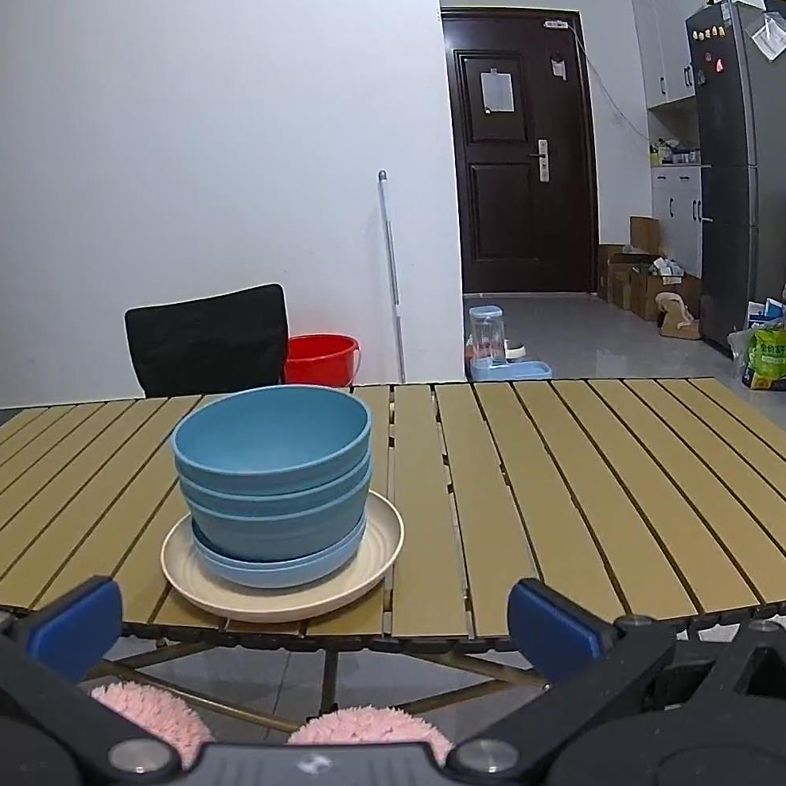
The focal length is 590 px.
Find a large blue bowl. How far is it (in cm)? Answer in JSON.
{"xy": [255, 538], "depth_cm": 41.0}
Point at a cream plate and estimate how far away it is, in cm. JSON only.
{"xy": [361, 573], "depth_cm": 45.4}
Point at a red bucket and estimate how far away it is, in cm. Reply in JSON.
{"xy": [308, 366], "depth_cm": 180.8}
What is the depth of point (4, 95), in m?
1.861
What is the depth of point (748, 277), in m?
2.151
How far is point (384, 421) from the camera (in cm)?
75.8
